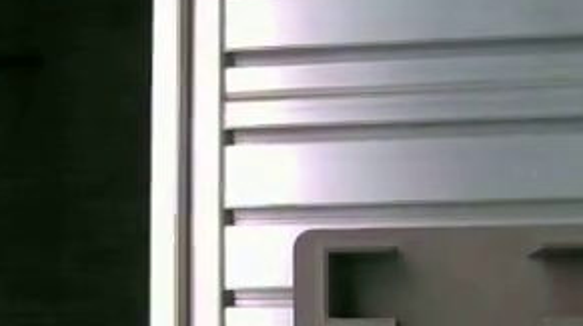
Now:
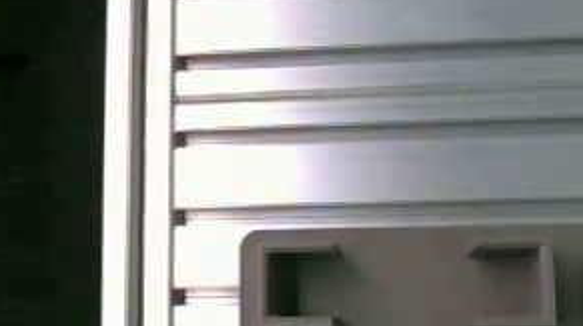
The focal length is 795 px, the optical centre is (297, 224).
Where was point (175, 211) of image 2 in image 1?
[224, 210]
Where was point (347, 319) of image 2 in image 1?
[406, 321]
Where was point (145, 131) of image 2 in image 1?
[193, 128]
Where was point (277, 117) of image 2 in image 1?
[328, 114]
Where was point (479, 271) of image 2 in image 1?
[543, 271]
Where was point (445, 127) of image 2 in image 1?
[503, 124]
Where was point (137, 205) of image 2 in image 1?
[185, 203]
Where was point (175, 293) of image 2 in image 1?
[226, 294]
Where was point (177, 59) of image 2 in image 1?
[225, 55]
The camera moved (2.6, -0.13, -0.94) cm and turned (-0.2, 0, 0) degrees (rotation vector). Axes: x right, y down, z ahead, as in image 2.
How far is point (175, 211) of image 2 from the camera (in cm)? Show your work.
In image 1: (224, 210)
Lens distortion: small
Corrected for the turn = (224, 210) rotated by (0.2, 0, 0) degrees = (224, 207)
Shift in x = 224 - 175 = 49 px
Pixels from centre = 224 - 297 = -73 px
Depth = (focal length * move right - pixels from centre * move ahead) / shift = (795 * 2.6 - (-73) * (-0.94)) / 49 = (2067 - 68.62) / 49 = 1998.38 / 49 = 40.8 cm
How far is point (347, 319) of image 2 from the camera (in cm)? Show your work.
In image 1: (406, 321)
Lens distortion: small
Corrected for the turn = (406, 321) rotated by (0.2, 0, 0) degrees = (406, 318)
Shift in x = 406 - 347 = 59 px
Pixels from centre = 406 - 297 = 109 px
Depth = (focal length * move right - pixels from centre * move ahead) / shift = (795 * 2.6 - 109 * (-0.94)) / 59 = (2067 - (-102.46)) / 59 = 2169.46 / 59 = 36.8 cm
